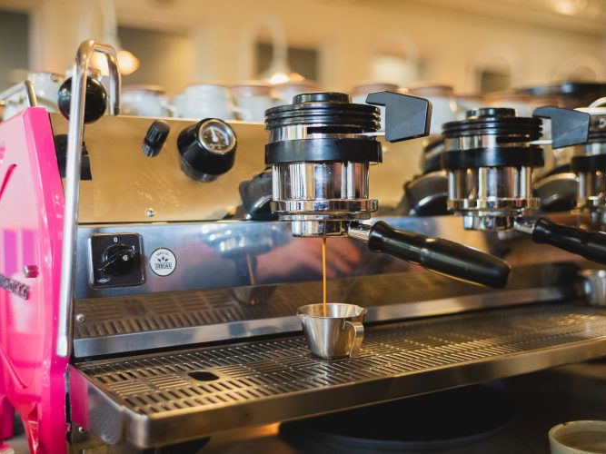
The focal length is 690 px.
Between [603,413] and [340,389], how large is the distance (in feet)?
1.41

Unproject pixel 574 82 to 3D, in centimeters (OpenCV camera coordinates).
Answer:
(49, -26, 123)

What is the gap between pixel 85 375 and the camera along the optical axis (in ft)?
2.20

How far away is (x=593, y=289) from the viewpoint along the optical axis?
3.48 feet

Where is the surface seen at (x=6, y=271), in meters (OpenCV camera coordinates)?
(-0.37, 0.05, 0.85)

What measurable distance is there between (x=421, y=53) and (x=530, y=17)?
3.04 feet

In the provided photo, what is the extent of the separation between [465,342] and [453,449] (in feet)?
0.40

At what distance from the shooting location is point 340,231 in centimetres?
72

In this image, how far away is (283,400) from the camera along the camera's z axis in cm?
60

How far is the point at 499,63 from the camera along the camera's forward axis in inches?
186

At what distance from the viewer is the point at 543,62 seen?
195 inches

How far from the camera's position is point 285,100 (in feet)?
3.45

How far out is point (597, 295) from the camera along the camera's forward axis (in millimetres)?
1054

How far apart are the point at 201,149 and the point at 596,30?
17.3ft

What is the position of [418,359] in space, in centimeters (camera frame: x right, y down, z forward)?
(12, 14, 73)

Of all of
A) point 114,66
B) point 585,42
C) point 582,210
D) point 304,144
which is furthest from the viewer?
point 585,42

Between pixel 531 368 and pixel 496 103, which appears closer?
pixel 531 368

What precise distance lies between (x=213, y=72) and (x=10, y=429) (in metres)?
2.78

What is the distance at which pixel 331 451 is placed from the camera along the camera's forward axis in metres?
0.77

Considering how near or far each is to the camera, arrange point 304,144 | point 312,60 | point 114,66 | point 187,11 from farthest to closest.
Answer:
point 312,60, point 187,11, point 114,66, point 304,144

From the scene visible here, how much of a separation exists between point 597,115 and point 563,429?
0.41 m

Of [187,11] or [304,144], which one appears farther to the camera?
[187,11]
